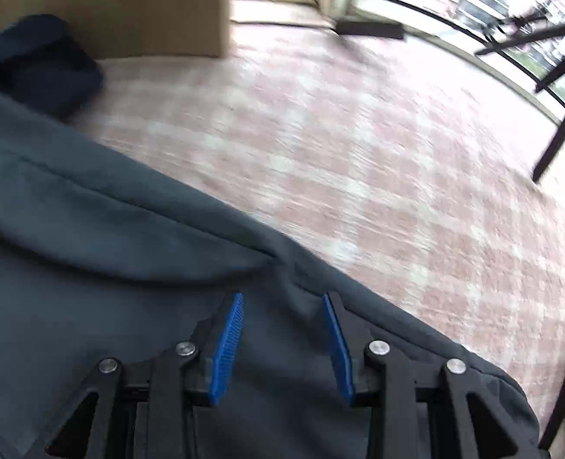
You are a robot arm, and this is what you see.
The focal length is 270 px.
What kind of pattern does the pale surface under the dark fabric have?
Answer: A pinkish-beige and white check
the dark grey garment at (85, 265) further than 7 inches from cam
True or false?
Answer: False.
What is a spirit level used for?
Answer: A spirit level is used to check whether a surface is perfectly horizontal or vertical.
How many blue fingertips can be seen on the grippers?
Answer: Two
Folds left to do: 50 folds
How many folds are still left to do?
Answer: There are 50 folds left to do.
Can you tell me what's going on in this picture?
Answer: Black grippers with blue tips are positioned over a dark grey piece of fabric lying on a checked surface.
